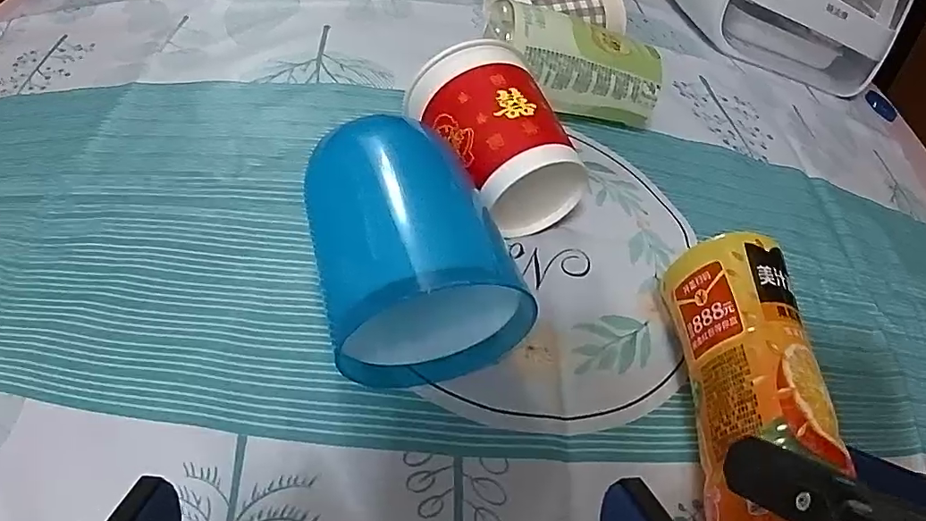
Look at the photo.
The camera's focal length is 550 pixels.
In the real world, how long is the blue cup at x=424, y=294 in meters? 0.109
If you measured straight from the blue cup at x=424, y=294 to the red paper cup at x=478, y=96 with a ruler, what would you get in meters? 0.112
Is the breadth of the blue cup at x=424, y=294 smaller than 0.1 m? yes
